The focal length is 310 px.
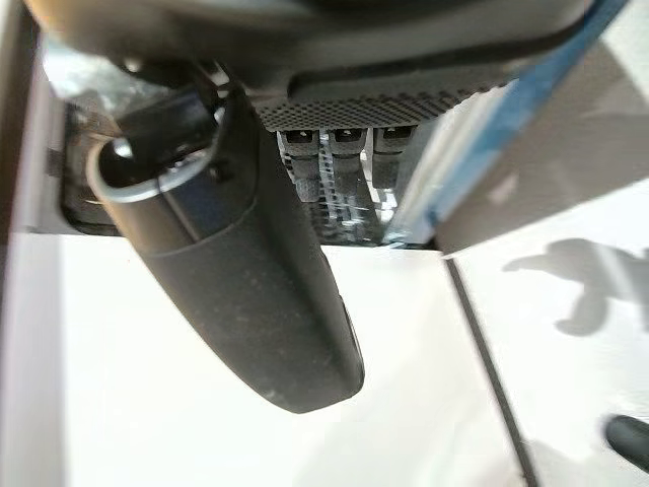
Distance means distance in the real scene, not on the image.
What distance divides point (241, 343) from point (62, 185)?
0.406 meters

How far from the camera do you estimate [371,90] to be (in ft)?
0.214

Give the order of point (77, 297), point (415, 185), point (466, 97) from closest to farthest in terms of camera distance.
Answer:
point (466, 97)
point (77, 297)
point (415, 185)

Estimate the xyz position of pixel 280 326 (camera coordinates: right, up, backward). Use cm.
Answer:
(-1.0, -1.7, -7.0)

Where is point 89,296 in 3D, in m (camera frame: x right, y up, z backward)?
(-0.225, -0.042, -0.298)

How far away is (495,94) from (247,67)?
329mm

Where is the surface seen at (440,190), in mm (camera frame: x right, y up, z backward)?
(182, 98, -477)

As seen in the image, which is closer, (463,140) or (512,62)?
(512,62)

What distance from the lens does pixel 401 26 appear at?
1.90 inches

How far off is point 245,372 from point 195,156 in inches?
2.13

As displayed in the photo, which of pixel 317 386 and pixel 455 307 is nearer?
pixel 317 386

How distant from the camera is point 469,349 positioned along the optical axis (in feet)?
2.335

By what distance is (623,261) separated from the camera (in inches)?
22.58

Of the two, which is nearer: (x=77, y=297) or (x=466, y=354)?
(x=77, y=297)

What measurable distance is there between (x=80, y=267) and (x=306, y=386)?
32.1cm

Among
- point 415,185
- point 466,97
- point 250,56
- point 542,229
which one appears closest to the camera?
point 250,56

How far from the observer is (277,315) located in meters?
0.069

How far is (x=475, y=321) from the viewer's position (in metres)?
0.776

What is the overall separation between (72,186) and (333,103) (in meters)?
0.411

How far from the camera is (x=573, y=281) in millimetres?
631

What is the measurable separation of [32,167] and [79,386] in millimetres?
240

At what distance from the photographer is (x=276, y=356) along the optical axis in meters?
0.076

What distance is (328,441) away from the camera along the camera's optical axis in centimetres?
38.9
